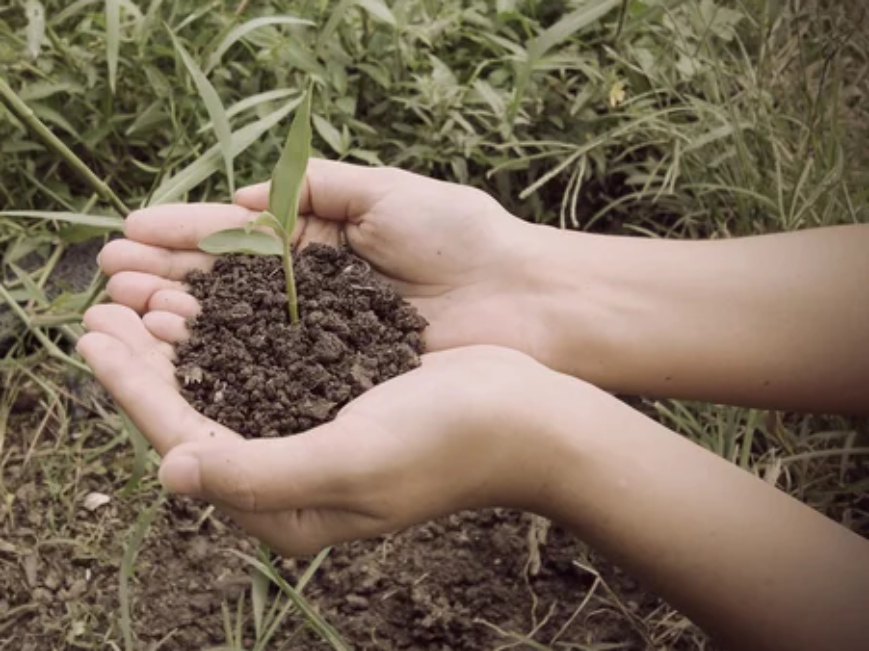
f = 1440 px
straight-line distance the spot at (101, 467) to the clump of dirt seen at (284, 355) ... 0.120 m.
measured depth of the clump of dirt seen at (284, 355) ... 0.519 m.
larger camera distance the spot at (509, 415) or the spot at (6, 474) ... The spot at (6, 474).
